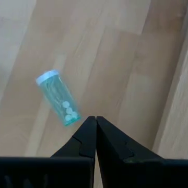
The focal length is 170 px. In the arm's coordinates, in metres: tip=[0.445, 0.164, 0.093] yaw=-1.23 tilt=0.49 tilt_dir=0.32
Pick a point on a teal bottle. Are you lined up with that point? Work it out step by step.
Teal bottle: at (59, 97)
Spot straight below the gripper: (88, 123)
Gap right in the image ≈ -0.034 m
Gap up in the image ≈ 0.029 m
Image right, in the arm's axes = (cos(yaw), sin(yaw)) = (cos(-1.23), sin(-1.23)) = (0.334, -0.942)
Image up, in the arm's axes = (-sin(yaw), cos(yaw)) = (0.942, 0.334)
Move = gap right · image right + gap up · image up = -0.034 · (0.334, -0.942) + 0.029 · (0.942, 0.334) = (0.016, 0.042) m
Target = tip + move = (0.445, 0.164) + (0.016, 0.042) = (0.461, 0.206) m
Distance to move = √(0.016² + 0.042²) = 0.045 m
Lined up (within 0.02 m)? 0.045 ≥ 0.02, so no
